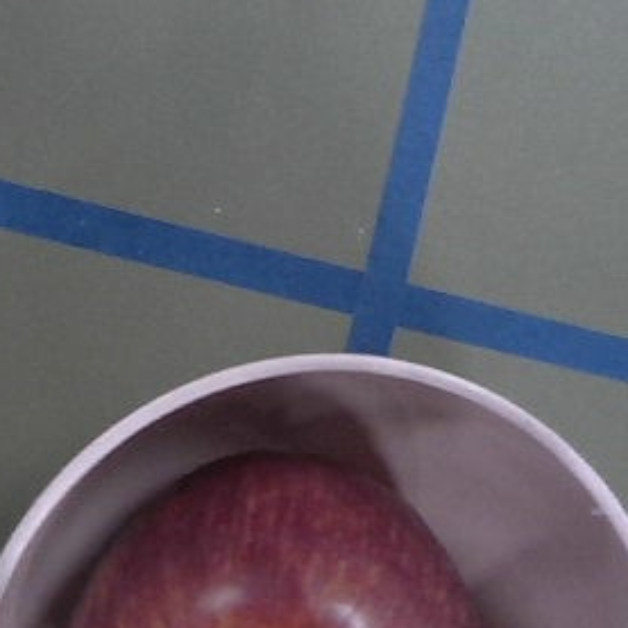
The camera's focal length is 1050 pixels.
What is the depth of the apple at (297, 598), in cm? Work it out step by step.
Physical size ≈ 6.7 cm
Endpoints: (80, 598), (468, 598)
Apparent size = 468 - 80 = 388 px
Distance = focal length · physical size / apparent size = 1050 · 6.7 / 388 = 18.1 cm
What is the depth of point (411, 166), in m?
0.240
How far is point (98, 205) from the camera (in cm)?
22.8
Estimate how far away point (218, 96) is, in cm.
23.3
